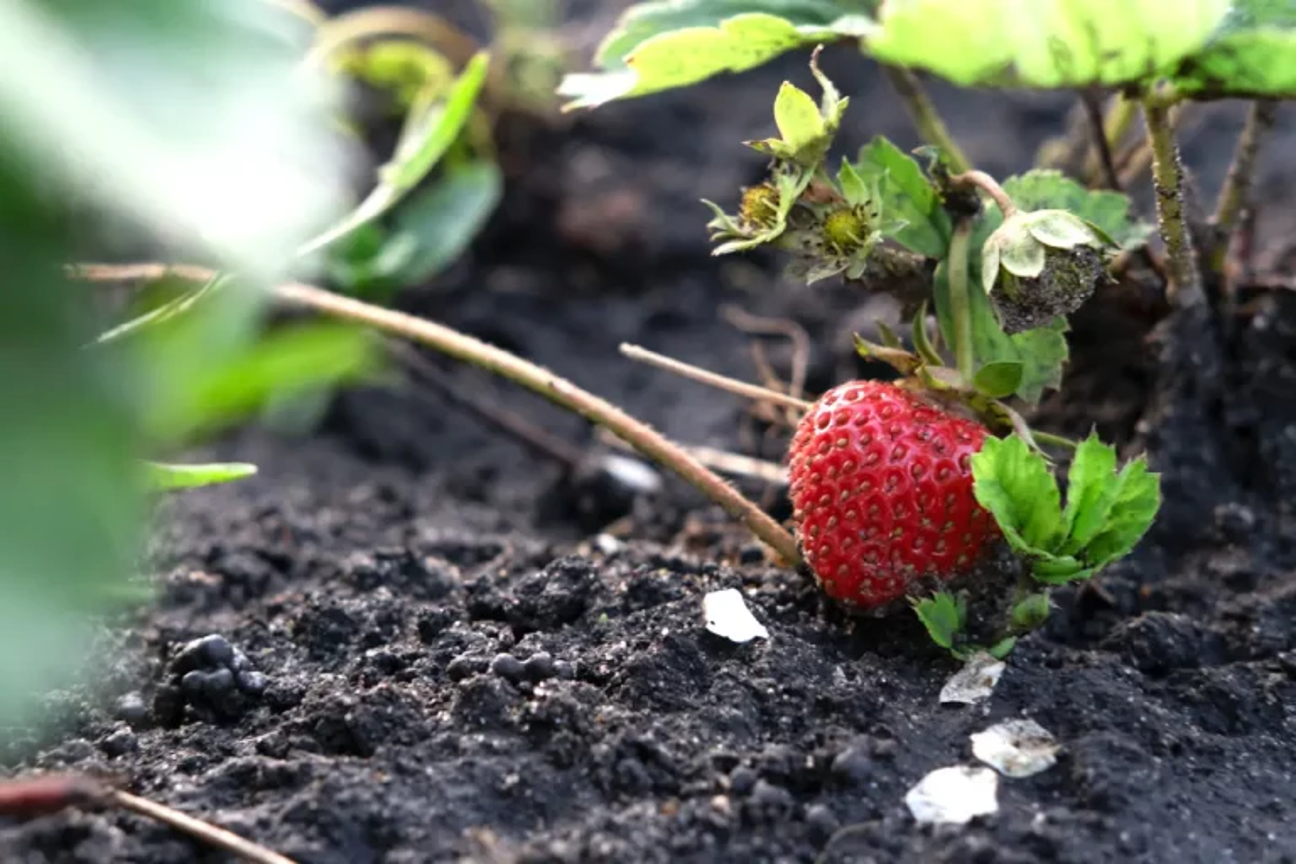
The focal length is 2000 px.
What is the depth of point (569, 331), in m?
0.46
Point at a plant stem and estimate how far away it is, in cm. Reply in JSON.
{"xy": [513, 375], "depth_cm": 30.6}
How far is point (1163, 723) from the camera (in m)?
0.27
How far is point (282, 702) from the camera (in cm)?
27.3
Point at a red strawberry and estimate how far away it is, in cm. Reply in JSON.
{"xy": [885, 493], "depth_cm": 27.1}
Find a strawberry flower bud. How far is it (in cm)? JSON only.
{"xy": [1042, 267], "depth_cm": 26.2}
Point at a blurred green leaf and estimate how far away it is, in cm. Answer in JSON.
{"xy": [415, 151], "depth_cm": 34.2}
